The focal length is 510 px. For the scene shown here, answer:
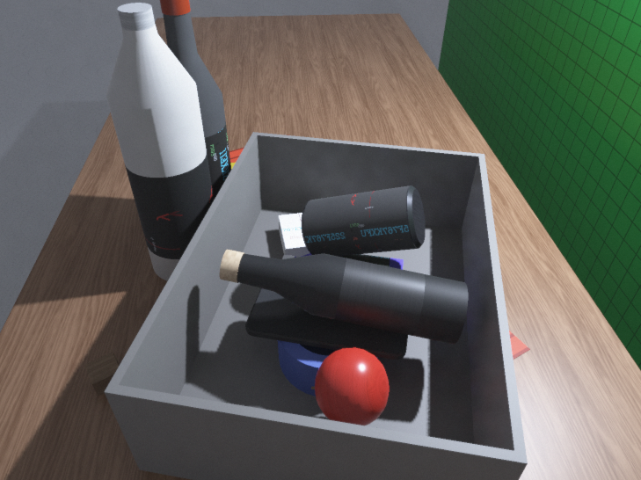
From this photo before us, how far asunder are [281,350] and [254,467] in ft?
0.389

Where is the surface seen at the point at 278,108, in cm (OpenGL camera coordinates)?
(-8.3, 25.8, -99.7)

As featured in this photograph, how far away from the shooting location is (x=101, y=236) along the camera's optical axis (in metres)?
0.698

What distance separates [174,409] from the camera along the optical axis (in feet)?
1.233

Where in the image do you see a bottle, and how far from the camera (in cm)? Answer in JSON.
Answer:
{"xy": [358, 292], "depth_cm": 46.6}

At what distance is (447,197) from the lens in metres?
0.682

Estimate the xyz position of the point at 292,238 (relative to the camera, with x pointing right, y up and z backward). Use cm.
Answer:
(-3.6, 0.2, -65.1)

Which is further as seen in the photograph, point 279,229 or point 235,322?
point 279,229

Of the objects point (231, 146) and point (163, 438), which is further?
point (231, 146)

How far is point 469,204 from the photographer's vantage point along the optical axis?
66.9cm

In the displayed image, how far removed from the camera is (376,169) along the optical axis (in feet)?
2.207

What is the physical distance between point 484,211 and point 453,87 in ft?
3.376

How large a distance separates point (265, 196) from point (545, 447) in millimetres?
462

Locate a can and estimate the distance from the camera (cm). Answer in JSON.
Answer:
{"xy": [364, 222], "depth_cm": 51.9}

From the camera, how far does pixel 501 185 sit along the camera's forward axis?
31.49 inches

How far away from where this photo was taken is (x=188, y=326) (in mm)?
511

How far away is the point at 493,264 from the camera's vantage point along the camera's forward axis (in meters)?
0.486

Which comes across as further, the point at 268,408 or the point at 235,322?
the point at 235,322

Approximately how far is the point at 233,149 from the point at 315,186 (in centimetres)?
23.4
